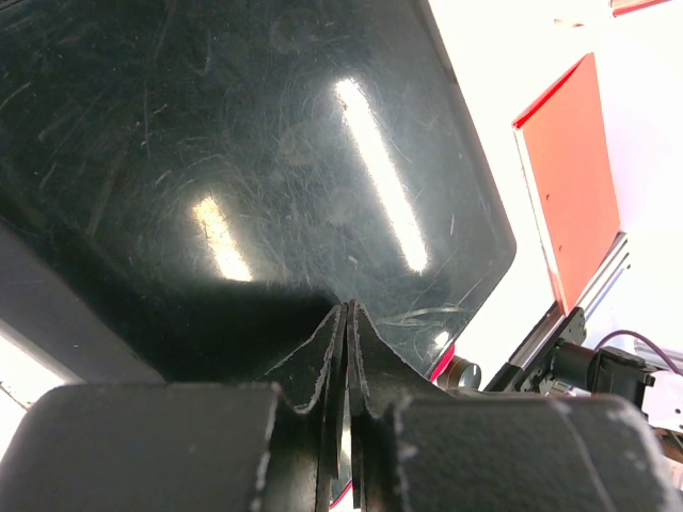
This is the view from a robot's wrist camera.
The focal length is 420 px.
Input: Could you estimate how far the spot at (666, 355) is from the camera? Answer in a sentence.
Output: The distance from the camera to the spot at (666, 355) is 796 mm.
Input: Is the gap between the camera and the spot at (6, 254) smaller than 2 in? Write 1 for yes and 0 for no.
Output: 0
